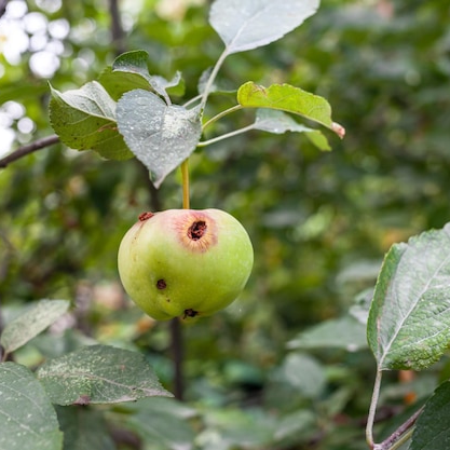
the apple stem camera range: 407 mm
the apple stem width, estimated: 3 mm
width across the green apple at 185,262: 56 mm
